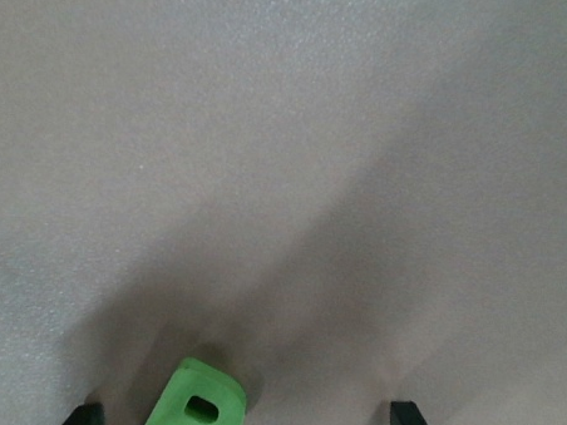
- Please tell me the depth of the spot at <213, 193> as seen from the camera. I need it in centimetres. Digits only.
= 13.7
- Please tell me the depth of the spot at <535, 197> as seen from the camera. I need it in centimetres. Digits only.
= 14.1
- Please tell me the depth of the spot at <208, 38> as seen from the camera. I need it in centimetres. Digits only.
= 13.2
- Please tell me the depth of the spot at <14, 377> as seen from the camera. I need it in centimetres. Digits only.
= 14.1
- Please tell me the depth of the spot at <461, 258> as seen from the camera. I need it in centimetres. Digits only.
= 14.2
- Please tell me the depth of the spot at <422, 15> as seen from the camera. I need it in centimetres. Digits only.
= 13.4
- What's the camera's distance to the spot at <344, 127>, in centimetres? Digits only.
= 13.6
